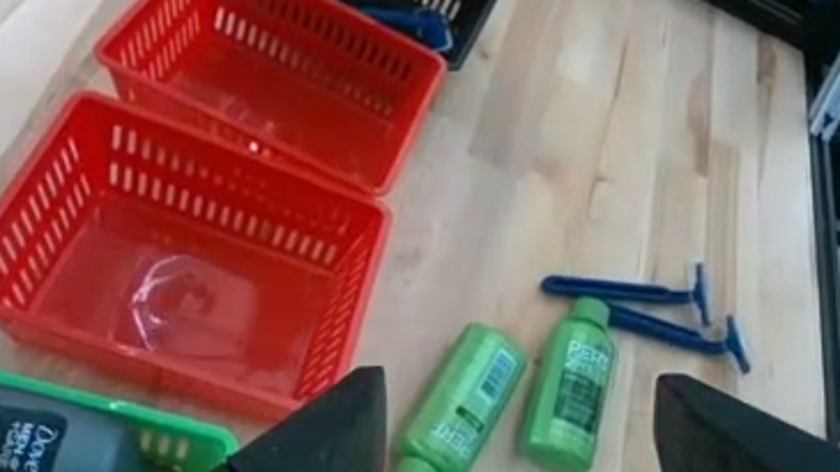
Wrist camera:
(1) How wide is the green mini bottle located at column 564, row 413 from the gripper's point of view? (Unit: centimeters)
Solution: 3.8 centimeters
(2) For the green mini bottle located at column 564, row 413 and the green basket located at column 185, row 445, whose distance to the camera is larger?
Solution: the green mini bottle
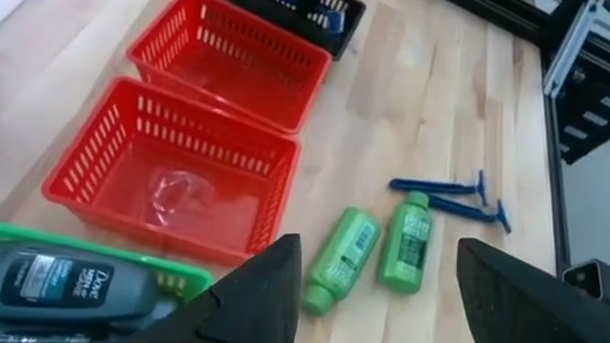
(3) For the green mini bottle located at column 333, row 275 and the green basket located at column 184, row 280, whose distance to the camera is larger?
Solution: the green mini bottle
